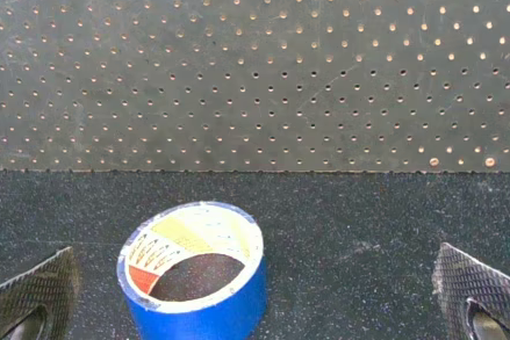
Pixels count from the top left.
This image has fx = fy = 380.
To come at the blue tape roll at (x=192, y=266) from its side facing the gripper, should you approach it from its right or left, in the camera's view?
right

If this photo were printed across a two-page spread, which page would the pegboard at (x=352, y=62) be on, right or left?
right

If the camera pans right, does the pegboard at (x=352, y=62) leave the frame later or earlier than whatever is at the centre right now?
later

